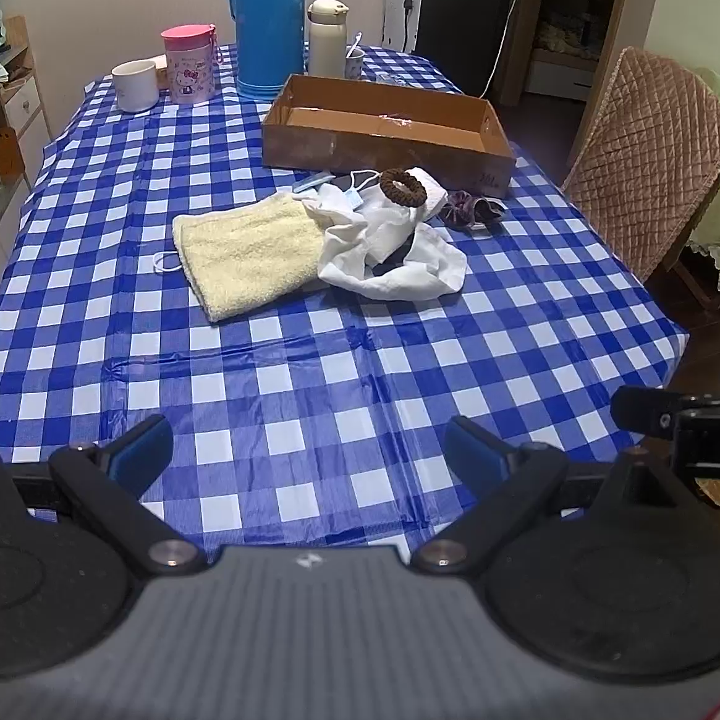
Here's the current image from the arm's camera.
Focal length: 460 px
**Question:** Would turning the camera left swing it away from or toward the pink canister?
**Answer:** toward

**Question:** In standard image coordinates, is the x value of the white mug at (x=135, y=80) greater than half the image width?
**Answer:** no

